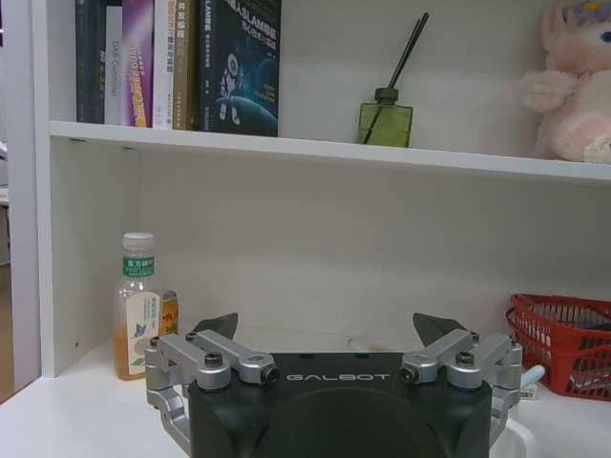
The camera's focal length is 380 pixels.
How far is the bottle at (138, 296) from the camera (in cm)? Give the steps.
Actual span ~ 20.3 cm
Endpoints: (131, 378), (144, 233)
Span in the image = sqrt((144 - 131)**2 + (378 - 233)**2) = 146 px
Distance = focal length * actual span / span in the image = 380 * 20.3 / 146 = 52.8 cm
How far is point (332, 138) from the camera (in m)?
0.682
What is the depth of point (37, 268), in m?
0.739
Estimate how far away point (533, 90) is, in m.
0.563
